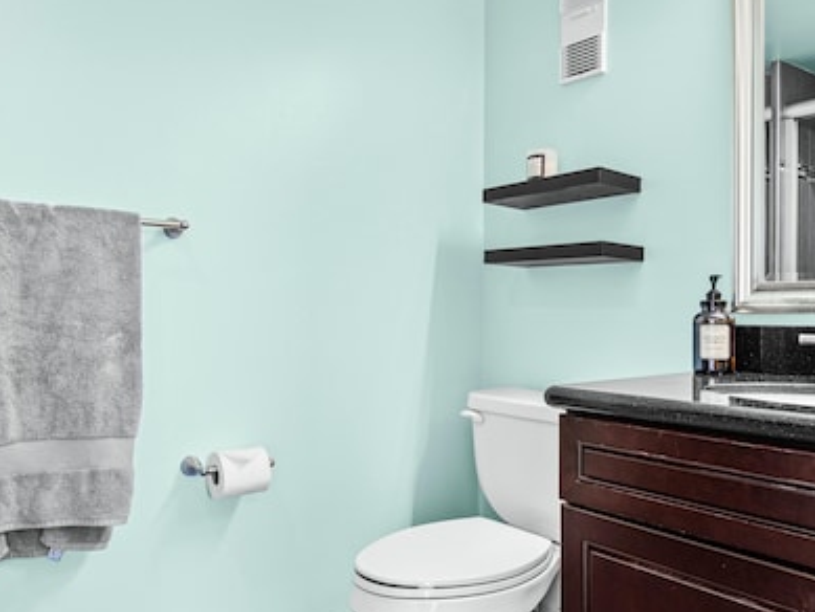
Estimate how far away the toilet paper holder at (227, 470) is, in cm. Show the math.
Edge pixels: (181, 473), (275, 462)
Physical size ≈ 22.5 cm
Size in the image = sqrt((275 - 181)^2 + (473 - 462)^2) = 95 px
Focal length ≈ 730 px
Depth = focal length * physical size / size in the image = 730 * 22.5 / 95 = 172.9 cm
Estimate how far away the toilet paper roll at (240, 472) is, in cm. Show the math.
Edge pixels: (206, 472), (273, 472)
Physical size ≈ 15.9 cm
Size in the image = 273 - 206 = 67 px
Depth = focal length * physical size / size in the image = 730 * 15.9 / 67 = 173.2 cm
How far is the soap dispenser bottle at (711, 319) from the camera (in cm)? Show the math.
Edge pixels: (713, 274), (713, 376)
Physical size ≈ 22.2 cm
Size in the image = 376 - 274 = 102 px
Depth = focal length * physical size / size in the image = 730 * 22.2 / 102 = 158.9 cm
